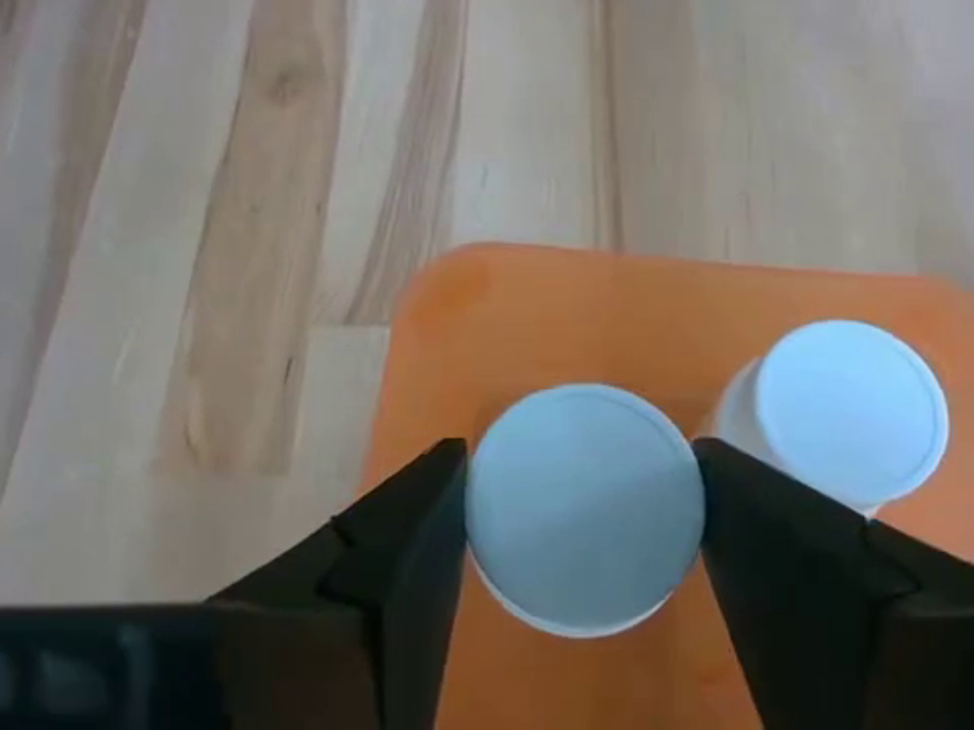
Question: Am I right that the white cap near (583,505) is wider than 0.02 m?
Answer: yes

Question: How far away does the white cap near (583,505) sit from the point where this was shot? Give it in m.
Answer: 0.096 m

